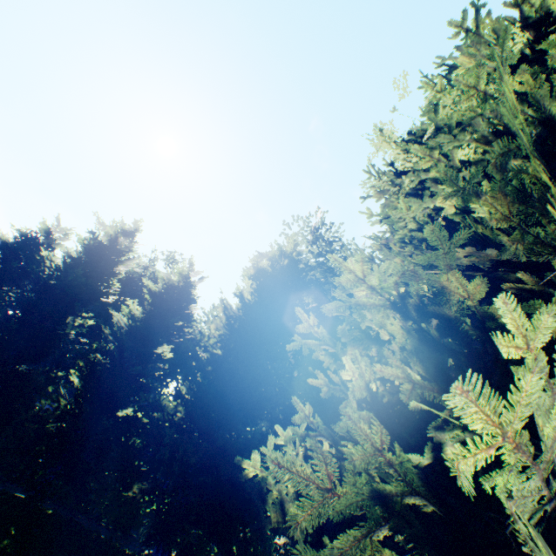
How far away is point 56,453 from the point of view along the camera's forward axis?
10915 mm

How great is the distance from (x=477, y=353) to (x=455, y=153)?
542 cm

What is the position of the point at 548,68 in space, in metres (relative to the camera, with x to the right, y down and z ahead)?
(7.42, -5.75, 7.65)

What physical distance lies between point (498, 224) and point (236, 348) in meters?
11.4

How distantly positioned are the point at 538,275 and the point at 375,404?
4268 mm

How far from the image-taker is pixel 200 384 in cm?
1195

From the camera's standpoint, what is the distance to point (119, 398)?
39.6 feet

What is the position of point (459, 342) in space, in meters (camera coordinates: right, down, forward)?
(2.90, 1.04, 4.44)

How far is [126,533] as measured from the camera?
11.9 meters

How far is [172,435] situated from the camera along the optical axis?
10.1 m

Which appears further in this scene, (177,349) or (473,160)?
(177,349)

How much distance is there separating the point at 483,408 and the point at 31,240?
21.7 m

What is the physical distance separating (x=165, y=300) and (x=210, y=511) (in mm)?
9384

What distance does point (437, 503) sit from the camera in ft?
10.0

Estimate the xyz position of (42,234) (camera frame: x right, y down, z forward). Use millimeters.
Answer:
(-14986, -2739, 17739)

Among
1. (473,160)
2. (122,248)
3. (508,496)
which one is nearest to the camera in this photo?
(508,496)

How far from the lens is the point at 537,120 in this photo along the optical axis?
5.58m

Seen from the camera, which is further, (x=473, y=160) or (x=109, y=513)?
(x=109, y=513)

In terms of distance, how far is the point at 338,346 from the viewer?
6359 millimetres

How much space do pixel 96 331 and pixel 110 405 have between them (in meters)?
25.3

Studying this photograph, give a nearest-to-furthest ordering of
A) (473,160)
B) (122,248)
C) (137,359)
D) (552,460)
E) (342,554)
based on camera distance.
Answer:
(552,460)
(342,554)
(473,160)
(137,359)
(122,248)

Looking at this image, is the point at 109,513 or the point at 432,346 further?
the point at 109,513

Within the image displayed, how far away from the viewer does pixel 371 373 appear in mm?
4987
